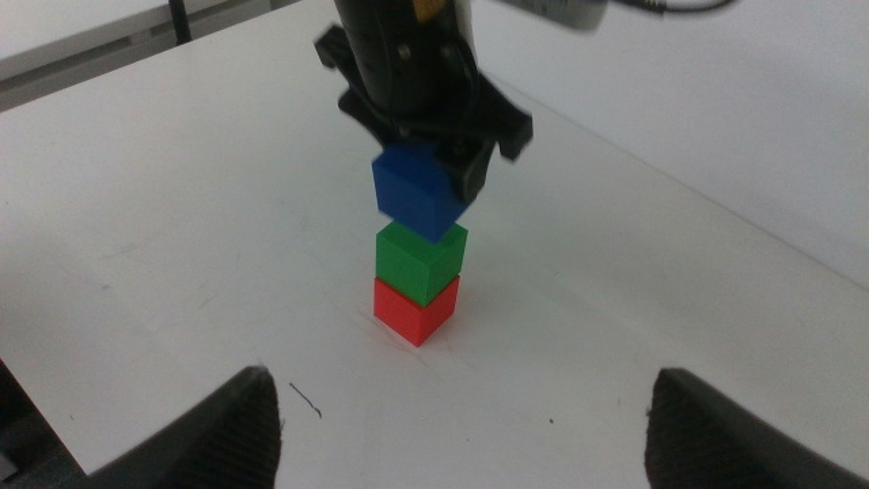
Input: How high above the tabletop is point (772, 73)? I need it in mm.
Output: 150 mm
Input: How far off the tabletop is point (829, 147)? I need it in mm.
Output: 111 mm
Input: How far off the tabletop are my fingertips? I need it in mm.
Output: 318 mm
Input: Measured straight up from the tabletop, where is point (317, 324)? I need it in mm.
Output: 0 mm
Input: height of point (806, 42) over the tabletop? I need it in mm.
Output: 187 mm
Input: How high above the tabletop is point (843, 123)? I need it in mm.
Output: 136 mm
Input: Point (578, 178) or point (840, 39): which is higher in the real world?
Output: point (840, 39)
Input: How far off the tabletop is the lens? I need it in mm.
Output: 426 mm
